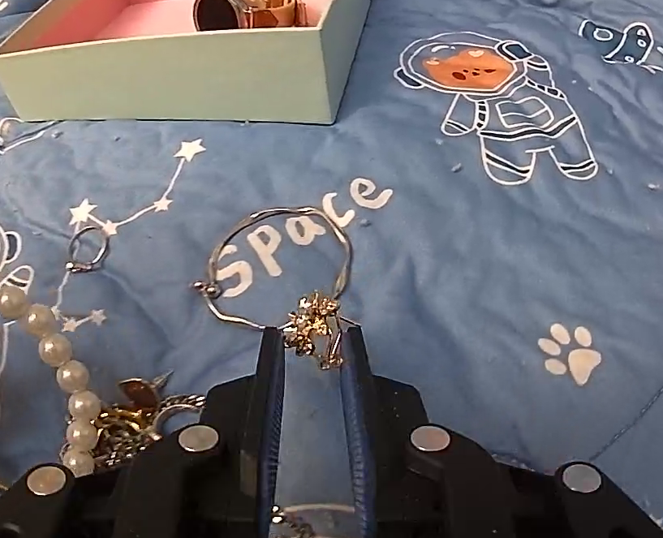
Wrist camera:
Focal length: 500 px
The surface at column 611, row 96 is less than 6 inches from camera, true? No.
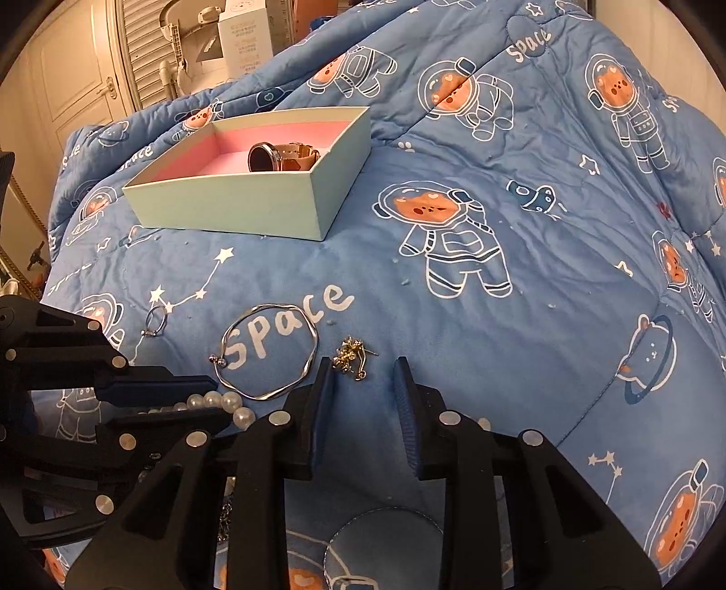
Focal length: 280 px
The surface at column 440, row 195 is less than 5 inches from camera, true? No.
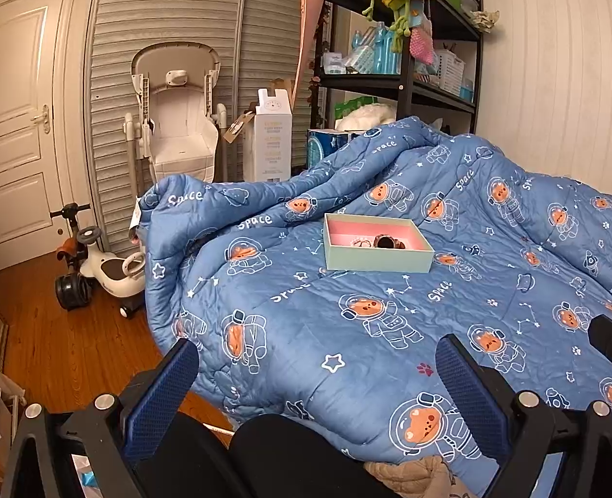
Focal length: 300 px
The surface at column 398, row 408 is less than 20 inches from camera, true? Yes.
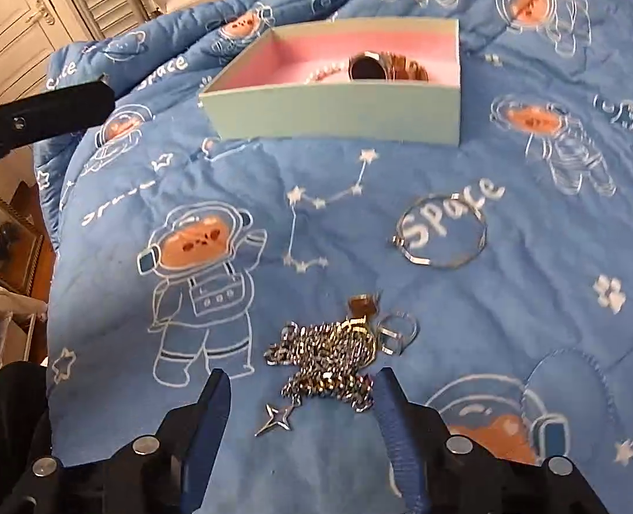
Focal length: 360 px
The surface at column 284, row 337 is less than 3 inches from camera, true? No.
